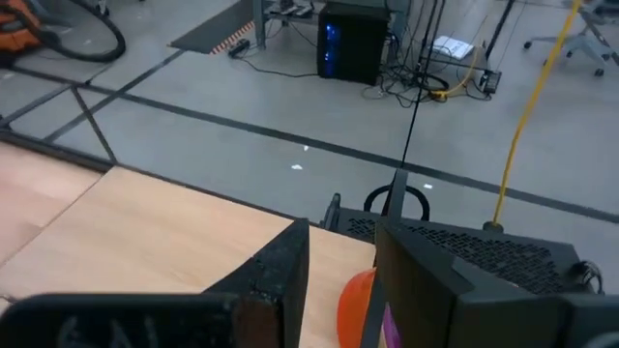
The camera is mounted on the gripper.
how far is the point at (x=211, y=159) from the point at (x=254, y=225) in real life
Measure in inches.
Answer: 56.5 in
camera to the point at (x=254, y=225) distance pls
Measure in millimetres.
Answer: 402 mm
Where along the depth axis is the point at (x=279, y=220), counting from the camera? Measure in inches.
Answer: 16.1 in
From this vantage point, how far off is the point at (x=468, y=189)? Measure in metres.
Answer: 1.643 m
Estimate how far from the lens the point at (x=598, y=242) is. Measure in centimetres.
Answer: 143.9 cm
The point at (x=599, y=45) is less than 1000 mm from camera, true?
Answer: no
